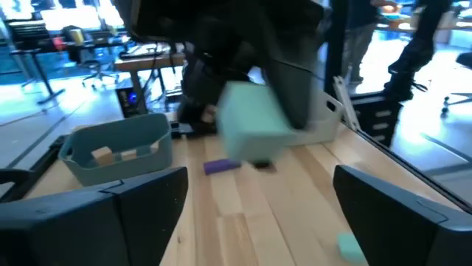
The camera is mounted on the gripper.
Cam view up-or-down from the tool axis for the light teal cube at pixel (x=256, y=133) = up
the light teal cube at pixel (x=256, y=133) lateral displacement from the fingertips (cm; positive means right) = -0.2
